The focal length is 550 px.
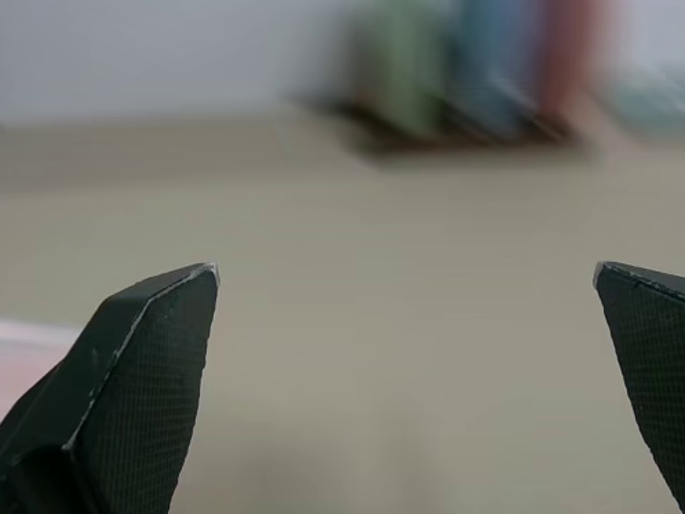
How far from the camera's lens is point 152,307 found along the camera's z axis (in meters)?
0.076

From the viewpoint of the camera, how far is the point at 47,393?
6.2cm

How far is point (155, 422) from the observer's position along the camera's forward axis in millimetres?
74

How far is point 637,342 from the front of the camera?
0.088 meters

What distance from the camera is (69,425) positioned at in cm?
5.9

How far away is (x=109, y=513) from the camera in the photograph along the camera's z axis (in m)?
0.063

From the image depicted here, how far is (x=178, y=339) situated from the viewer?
0.084m

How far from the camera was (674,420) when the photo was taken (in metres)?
0.077

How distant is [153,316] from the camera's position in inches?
2.97
